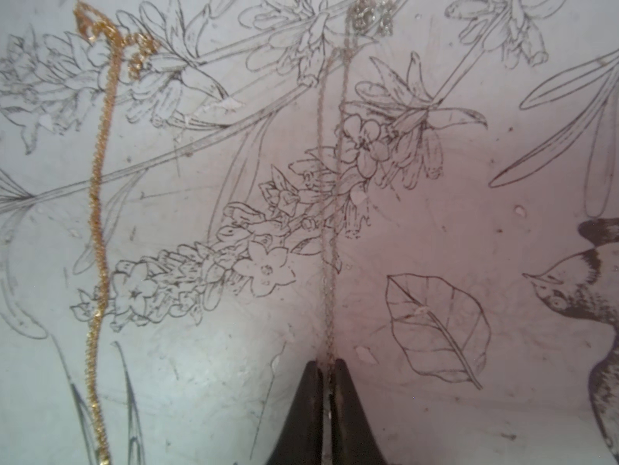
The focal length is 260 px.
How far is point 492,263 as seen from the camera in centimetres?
9.3

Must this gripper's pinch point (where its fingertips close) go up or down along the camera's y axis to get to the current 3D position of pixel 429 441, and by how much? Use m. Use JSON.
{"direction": "down", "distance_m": 0.023}

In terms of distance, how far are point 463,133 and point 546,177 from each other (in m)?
0.034

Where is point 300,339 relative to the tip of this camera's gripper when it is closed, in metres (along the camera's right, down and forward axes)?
(-0.010, -0.011, 0.004)

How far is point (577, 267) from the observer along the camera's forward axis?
90 millimetres

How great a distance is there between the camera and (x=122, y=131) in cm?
10.6

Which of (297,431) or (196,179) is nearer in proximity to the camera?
(297,431)

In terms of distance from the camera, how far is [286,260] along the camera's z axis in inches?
3.95

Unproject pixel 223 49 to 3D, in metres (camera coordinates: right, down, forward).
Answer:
(-0.033, -0.067, 0.103)

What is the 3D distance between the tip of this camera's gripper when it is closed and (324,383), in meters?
0.005

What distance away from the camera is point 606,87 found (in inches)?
3.51

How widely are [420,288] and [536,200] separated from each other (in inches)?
2.07

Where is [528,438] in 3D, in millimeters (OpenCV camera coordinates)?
(80, 70, 92)

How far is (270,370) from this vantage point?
0.101 m

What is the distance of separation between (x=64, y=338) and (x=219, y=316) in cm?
6.2

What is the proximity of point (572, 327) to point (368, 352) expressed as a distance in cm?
7.5

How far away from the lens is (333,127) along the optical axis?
9.9 centimetres

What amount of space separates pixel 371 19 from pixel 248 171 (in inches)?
2.82

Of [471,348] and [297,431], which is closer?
[297,431]

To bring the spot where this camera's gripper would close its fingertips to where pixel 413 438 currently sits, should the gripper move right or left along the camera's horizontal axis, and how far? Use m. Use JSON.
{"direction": "right", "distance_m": 0.032}

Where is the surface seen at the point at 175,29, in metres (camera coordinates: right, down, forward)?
(-0.052, -0.074, 0.104)

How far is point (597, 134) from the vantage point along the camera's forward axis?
0.090m

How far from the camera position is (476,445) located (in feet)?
0.307

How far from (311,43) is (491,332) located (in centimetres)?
12.2

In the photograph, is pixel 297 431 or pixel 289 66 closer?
pixel 297 431
